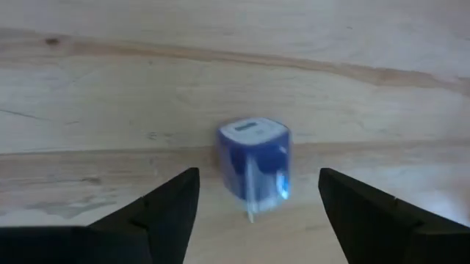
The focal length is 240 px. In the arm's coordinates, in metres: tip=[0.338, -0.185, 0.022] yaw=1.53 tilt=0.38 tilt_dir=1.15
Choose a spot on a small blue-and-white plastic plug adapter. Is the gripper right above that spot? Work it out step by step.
Small blue-and-white plastic plug adapter: at (255, 170)
Spot straight below the gripper: (258, 175)
Error right in the image ≈ -0.005 m
Error up in the image ≈ 0.008 m
Image right, in the arm's axes = (cos(yaw), sin(yaw)) = (cos(1.53), sin(1.53)) = (0.041, 0.999)
Image up, in the arm's axes = (-sin(yaw), cos(yaw)) = (-0.999, 0.041)
Move = error right * image right + error up * image up = -0.005 * (0.041, 0.999) + 0.008 * (-0.999, 0.041) = (-0.008, -0.005) m
New position = tip + move = (0.338, -0.185) + (-0.008, -0.005) = (0.330, -0.190) m
Distance to move = sqrt((-0.008)^2 + (-0.005)^2) = 0.009 m
Lined up (within 0.02 m)? 0.009 < 0.02, so yes
